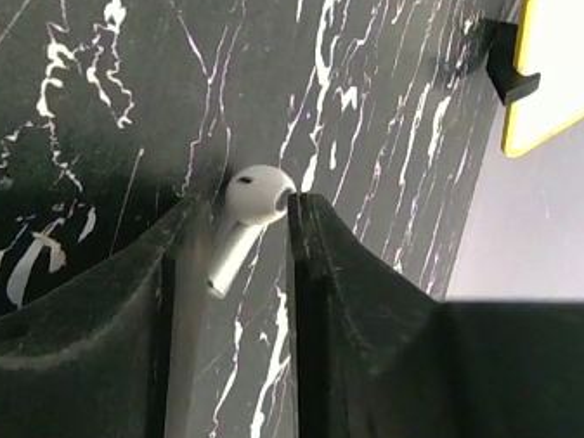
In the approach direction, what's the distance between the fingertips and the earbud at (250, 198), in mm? About 9 millimeters along the axis.
